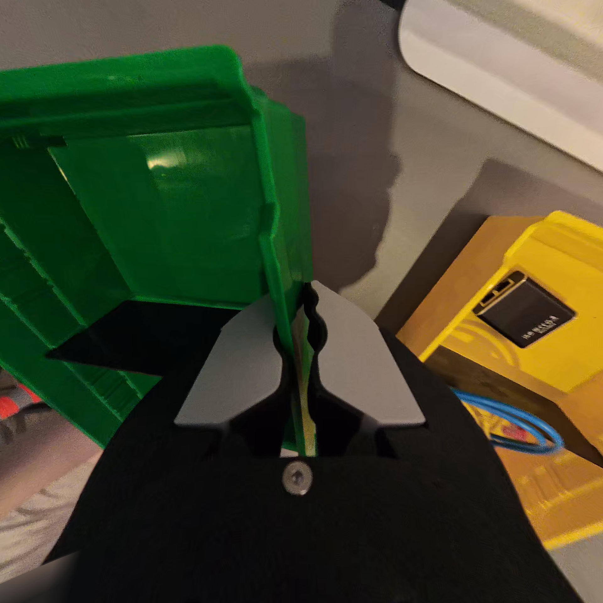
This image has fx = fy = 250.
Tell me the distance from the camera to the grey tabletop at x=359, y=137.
~22.8cm

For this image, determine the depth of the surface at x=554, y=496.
~24.7cm

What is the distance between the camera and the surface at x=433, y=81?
~19.7cm

